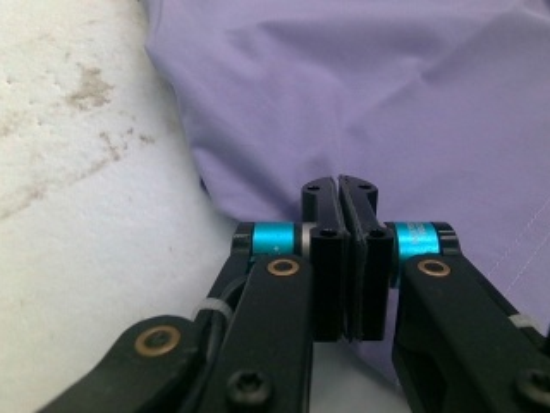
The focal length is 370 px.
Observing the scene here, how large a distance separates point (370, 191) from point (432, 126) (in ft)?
0.192

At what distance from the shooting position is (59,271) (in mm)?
106

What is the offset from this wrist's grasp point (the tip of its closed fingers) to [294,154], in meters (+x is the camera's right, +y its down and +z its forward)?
(-0.012, -0.024, 0.003)

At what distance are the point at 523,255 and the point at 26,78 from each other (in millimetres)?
180

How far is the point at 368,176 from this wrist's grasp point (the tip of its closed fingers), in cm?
2.1

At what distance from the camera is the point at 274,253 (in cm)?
8.3

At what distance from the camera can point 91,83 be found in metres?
0.145

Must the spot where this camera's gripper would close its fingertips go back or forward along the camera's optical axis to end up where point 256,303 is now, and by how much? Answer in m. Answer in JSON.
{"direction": "back", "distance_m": 0.050}

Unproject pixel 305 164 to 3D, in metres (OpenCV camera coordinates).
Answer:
(0.009, -0.013, 0.114)

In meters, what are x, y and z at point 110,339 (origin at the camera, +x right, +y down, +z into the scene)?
(-0.041, 0.034, 0.097)

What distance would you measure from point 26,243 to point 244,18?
0.112 m

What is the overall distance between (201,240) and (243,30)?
8.6 centimetres

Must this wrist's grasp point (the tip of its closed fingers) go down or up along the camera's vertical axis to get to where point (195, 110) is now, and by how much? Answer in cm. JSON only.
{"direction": "up", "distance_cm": 3.7}

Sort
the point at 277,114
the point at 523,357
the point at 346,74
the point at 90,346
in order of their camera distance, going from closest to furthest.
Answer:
the point at 523,357, the point at 90,346, the point at 277,114, the point at 346,74

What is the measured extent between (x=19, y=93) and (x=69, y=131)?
0.028 metres

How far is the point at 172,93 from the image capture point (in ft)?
0.464

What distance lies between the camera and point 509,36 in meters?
0.165

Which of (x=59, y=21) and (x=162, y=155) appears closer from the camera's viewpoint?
(x=162, y=155)

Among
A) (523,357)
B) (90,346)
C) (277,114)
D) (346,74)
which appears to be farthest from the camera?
(346,74)

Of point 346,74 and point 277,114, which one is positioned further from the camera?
point 346,74

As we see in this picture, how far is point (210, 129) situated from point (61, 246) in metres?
0.054

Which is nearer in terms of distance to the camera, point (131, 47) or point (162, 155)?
point (162, 155)

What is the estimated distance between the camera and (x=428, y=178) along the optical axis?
117 mm

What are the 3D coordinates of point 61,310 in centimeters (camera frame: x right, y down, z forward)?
(-5.5, 2.7, 10.1)

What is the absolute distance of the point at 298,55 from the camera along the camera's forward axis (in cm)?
14.5

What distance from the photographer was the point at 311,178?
0.111 metres

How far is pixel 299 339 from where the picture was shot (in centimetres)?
5.4
